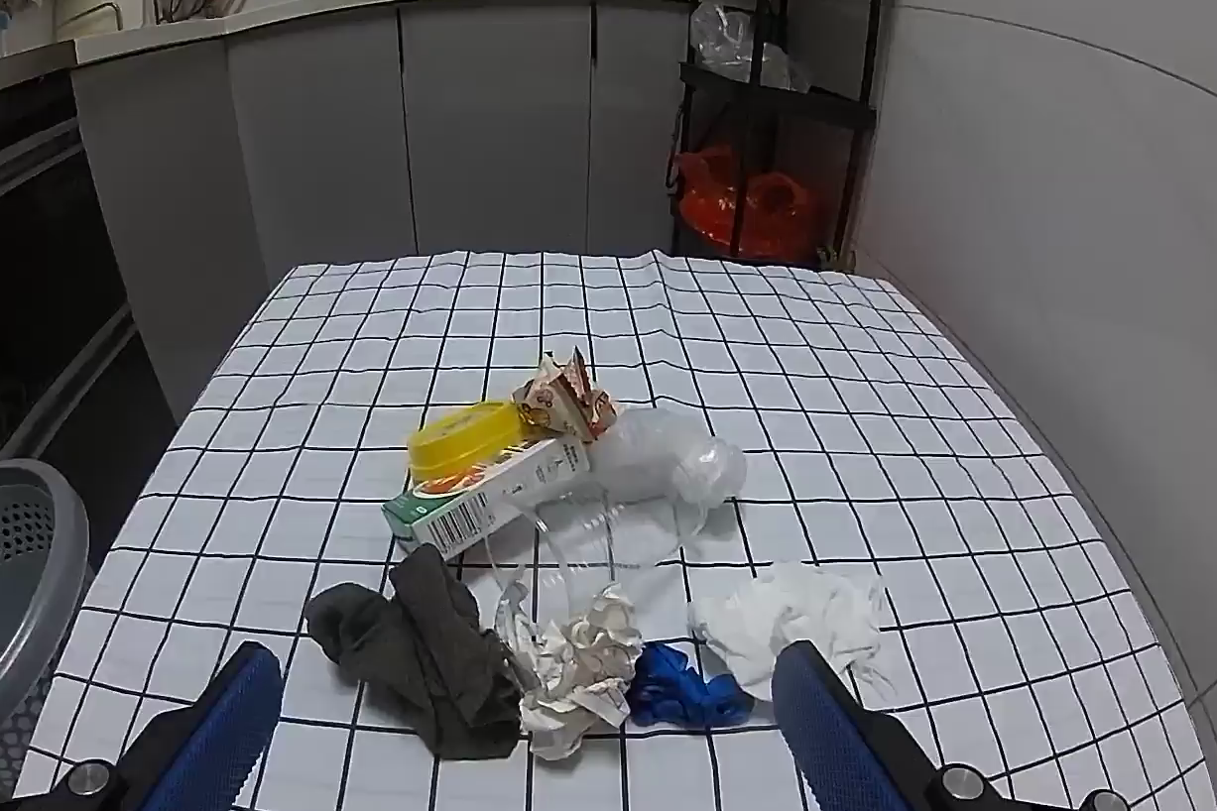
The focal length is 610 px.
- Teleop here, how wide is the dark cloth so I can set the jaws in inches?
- 3.5 in
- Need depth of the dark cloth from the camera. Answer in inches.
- 9.3 in
